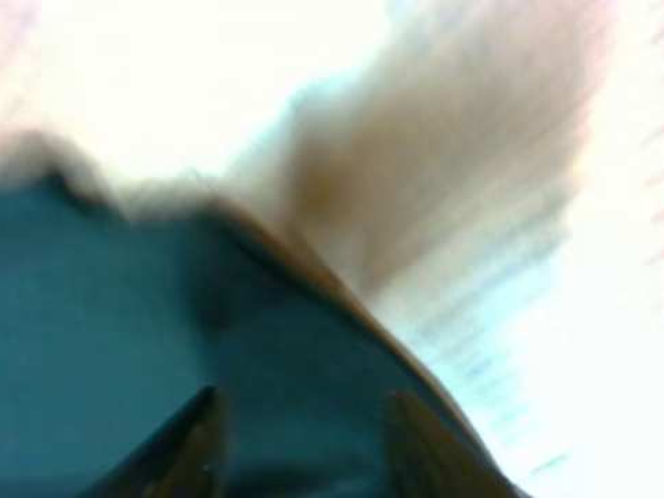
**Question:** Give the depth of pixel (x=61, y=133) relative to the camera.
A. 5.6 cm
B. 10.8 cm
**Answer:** B.

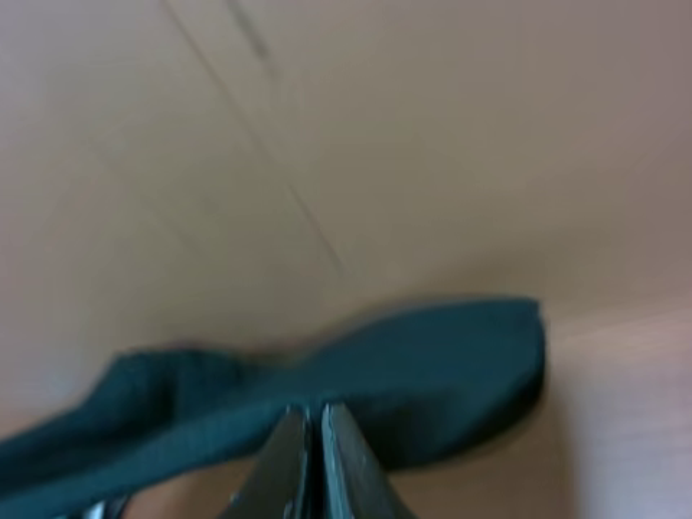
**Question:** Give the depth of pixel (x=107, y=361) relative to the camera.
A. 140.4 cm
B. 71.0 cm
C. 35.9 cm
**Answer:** B.

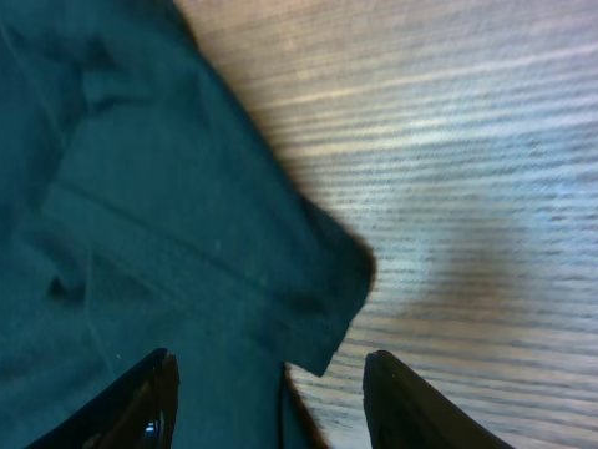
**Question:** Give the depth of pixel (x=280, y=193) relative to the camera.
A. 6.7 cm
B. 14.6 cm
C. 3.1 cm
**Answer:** B.

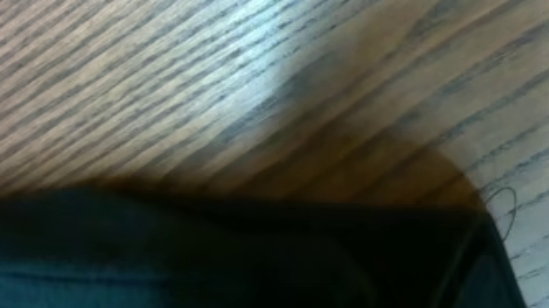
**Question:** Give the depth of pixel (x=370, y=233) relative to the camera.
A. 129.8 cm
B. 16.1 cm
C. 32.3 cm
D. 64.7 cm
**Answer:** B.

